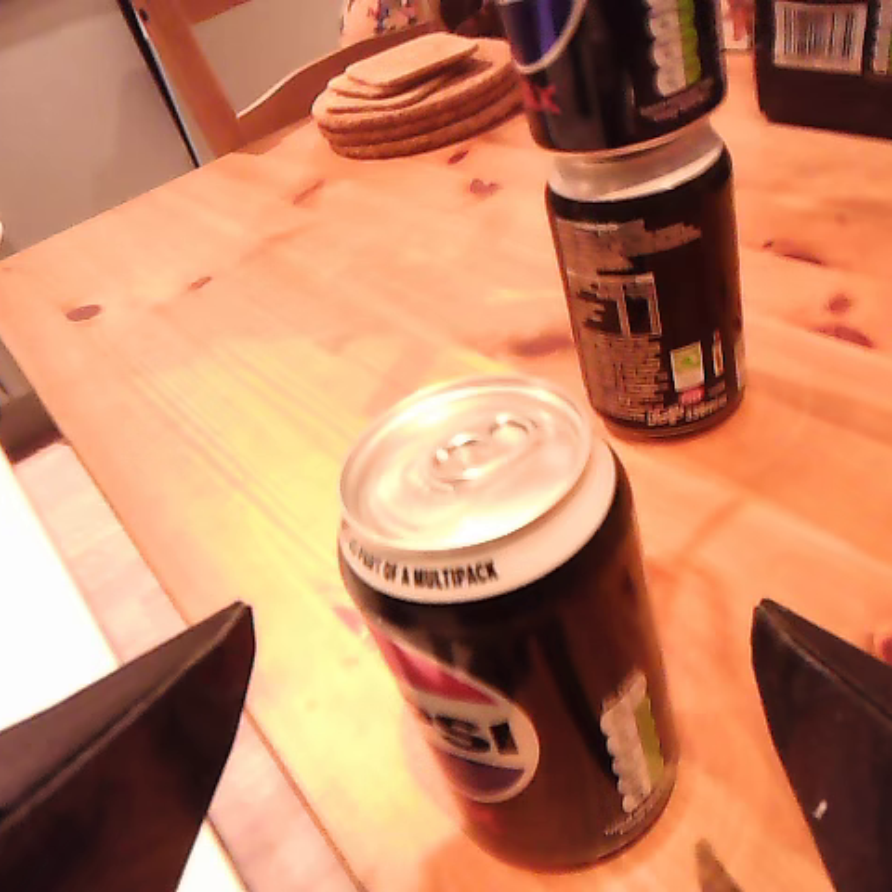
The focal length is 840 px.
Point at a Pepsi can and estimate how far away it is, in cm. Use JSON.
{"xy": [491, 558], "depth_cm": 15.2}
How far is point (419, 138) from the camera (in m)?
0.677
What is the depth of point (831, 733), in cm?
10.7
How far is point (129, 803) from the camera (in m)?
0.095
